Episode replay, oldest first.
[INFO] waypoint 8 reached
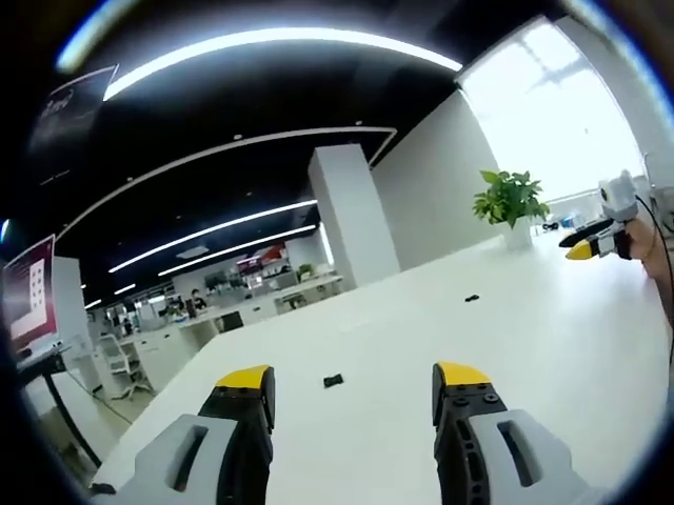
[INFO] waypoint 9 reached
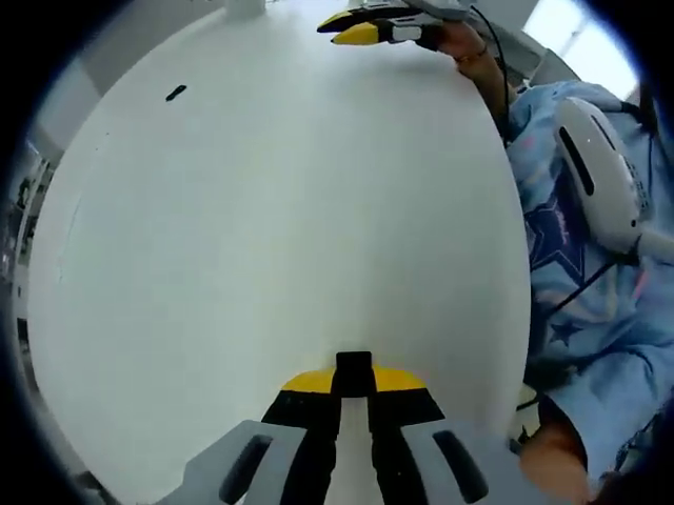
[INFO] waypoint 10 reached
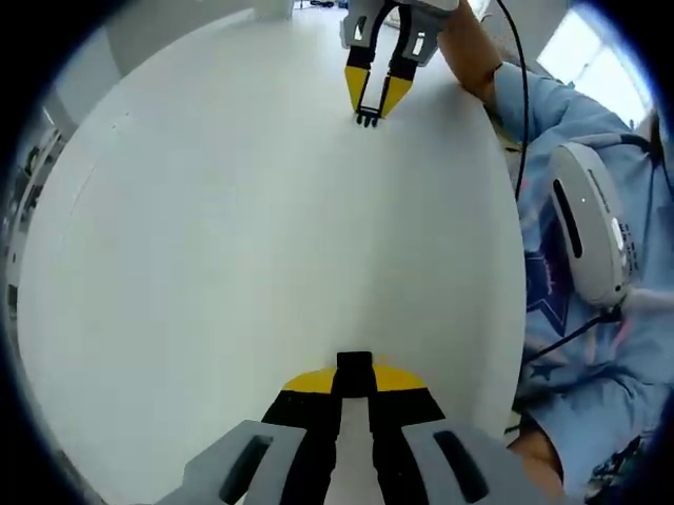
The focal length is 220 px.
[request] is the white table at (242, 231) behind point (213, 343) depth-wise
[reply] Yes
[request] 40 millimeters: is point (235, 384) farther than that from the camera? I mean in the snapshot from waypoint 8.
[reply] Yes
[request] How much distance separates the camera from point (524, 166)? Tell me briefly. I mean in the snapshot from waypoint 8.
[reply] The camera depth at point (524, 166) is 1487 millimeters.
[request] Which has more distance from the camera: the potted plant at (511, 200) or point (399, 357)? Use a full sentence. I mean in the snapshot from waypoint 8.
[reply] Of point (399, 357) and the potted plant at (511, 200), the one sitting further away is the potted plant at (511, 200).
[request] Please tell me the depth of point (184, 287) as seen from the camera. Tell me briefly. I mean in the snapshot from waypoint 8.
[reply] Point (184, 287) lies at roughly 3878 millimeters from the camera.
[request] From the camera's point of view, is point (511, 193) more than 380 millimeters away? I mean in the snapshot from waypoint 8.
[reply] Yes
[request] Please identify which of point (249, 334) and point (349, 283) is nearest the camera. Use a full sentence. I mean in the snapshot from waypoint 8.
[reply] In the depth comparison of point (249, 334) and point (349, 283), the closer one is point (249, 334).
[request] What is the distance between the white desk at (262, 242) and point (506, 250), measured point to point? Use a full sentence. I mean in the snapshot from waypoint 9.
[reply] The distance from the white desk at (262, 242) to point (506, 250) is 186 millimeters.
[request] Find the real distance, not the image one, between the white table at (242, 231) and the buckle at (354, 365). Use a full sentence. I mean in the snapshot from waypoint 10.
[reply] The distance of the white table at (242, 231) from the buckle at (354, 365) is about 112 millimeters.
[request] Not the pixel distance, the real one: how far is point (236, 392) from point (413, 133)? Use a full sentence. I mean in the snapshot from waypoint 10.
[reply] The real-world distance between point (236, 392) and point (413, 133) is approximately 262 millimeters.
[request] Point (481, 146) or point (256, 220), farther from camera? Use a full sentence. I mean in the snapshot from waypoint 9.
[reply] Of point (481, 146) and point (256, 220), the more distant from the viewpoint is point (481, 146).
